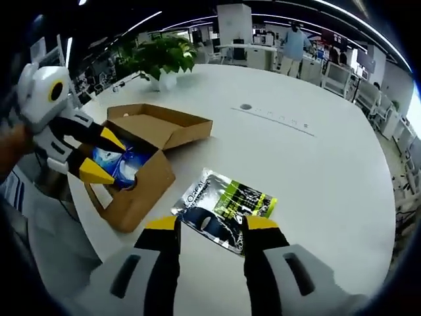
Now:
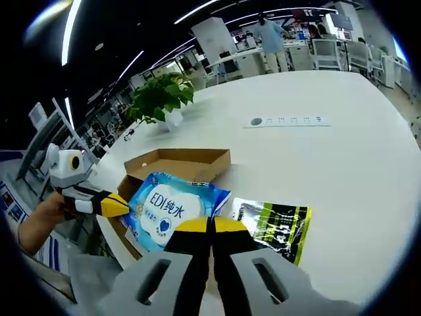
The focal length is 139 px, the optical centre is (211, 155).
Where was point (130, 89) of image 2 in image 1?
[134, 44]
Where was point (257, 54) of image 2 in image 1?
[270, 52]
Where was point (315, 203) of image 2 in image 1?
[280, 195]
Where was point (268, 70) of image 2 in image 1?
[275, 70]
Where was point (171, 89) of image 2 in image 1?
[175, 52]
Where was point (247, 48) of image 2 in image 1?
[262, 43]
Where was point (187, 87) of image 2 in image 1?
[191, 56]
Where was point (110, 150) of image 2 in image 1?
[96, 97]
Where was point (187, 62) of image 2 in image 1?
[199, 36]
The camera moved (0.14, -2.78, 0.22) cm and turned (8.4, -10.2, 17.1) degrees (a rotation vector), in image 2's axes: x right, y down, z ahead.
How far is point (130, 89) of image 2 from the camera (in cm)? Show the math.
Same point in image 1: (134, 44)
Lens distortion: too large to triangulate
Depth by eye: about 509.8 cm
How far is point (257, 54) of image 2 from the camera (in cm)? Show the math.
Same point in image 1: (270, 52)
Lens distortion: too large to triangulate
Depth by eye: about 238.2 cm
